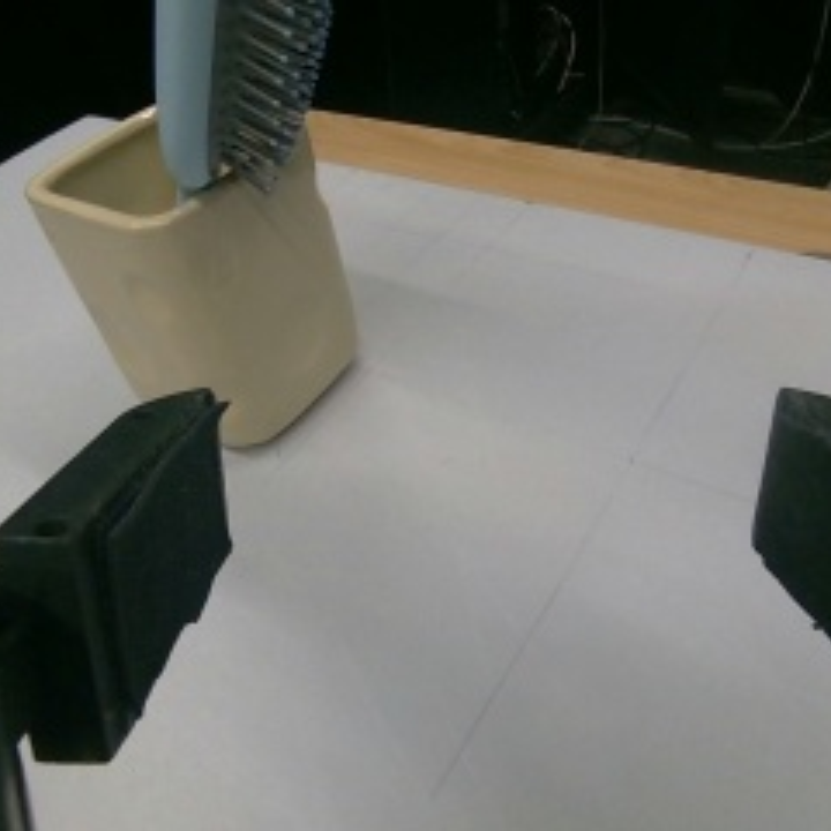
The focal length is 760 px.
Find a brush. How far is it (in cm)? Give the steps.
Position in the image: (240, 46)
Endpoints: (157, 98), (309, 98)
Apparent span = 309 - 157 = 152 px
Real span ≈ 4.3 cm
Distance = focal length * real span / apparent span = 760 * 4.3 / 152 = 21.5 cm
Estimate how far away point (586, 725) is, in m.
0.209
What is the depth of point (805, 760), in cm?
19.5
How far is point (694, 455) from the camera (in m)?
0.272
